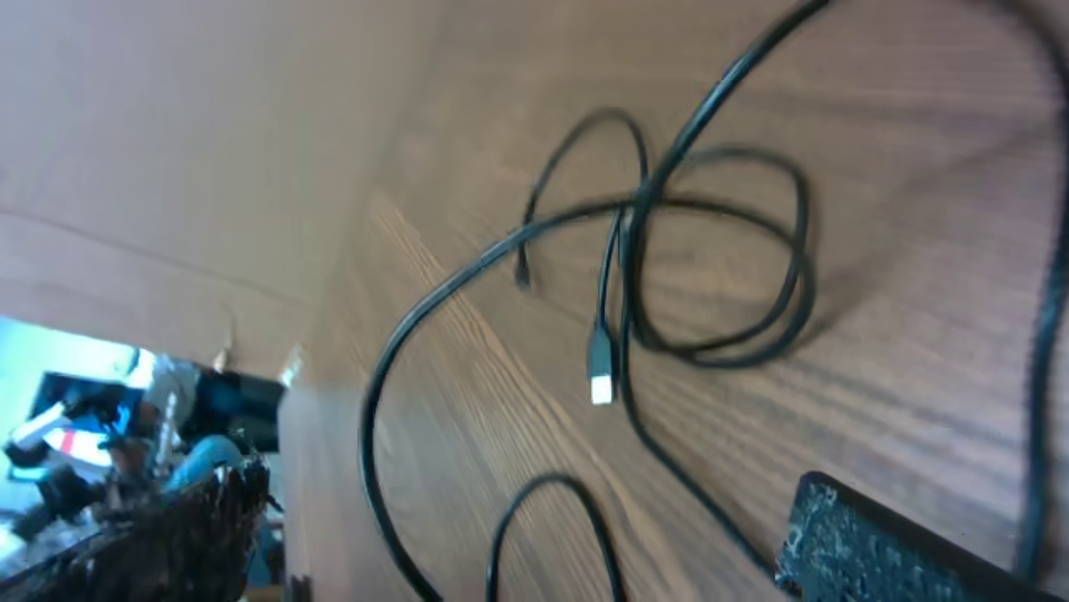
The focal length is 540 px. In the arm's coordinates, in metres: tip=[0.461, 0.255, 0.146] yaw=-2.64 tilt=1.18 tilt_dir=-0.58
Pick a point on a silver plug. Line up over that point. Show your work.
Silver plug: at (602, 388)
Spot straight below the gripper: (878, 552)
Error right in the picture ~ -0.116 m
Error up in the picture ~ 0.091 m
Picture right, in the arm's axes = (cos(yaw), sin(yaw)) = (cos(-2.64), sin(-2.64)) = (-0.877, -0.481)
Picture up, in the arm's axes = (-sin(yaw), cos(yaw)) = (0.481, -0.877)
Move = error right * picture right + error up * picture up = -0.116 * (-0.877, -0.481) + 0.091 * (0.481, -0.877) = (0.146, -0.024) m
New position = tip + move = (0.461, 0.255) + (0.146, -0.024) = (0.607, 0.231) m
Distance to move = sqrt(0.146**2 + (-0.024)**2) = 0.148 m
Lined up before moving (within 0.02 m)? 0.148 >= 0.02, so no
